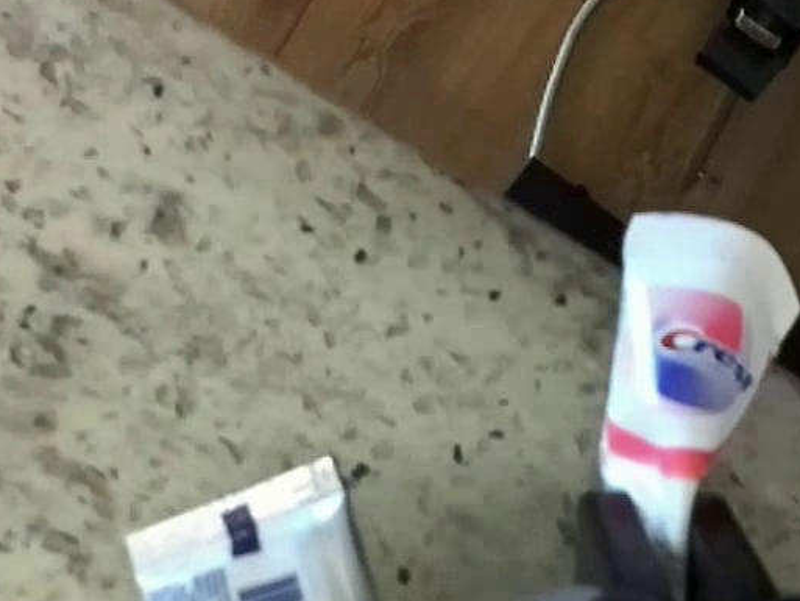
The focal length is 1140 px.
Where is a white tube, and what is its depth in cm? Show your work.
Pixel: (707, 288)
Endpoints: (679, 563), (718, 218)
Size in pixels = sqrt((718 - 679)^2 + (563 - 218)^2) = 347 px
True size ≈ 5.5 cm
Depth = focal length * true size / size in pixels = 1140 * 5.5 / 347 = 18.1 cm
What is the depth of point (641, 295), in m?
0.177
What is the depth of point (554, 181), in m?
1.002
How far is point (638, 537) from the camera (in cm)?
15.2
